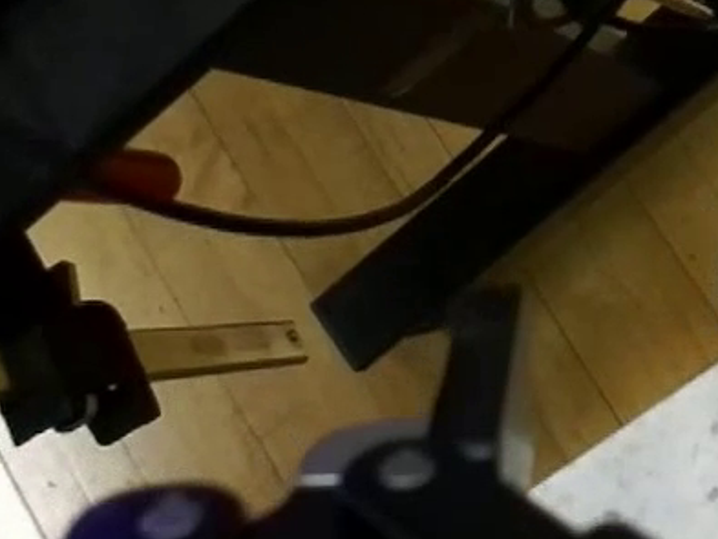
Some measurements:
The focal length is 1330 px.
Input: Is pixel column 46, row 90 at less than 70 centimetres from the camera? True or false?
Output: true
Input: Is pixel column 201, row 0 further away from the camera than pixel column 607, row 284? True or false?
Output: false
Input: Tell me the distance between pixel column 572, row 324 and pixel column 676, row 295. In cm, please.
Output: 9.3 centimetres
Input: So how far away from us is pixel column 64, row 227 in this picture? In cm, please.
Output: 132.4 centimetres
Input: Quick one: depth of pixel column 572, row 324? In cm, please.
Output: 111.1 centimetres
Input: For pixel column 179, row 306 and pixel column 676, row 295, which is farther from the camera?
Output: pixel column 179, row 306
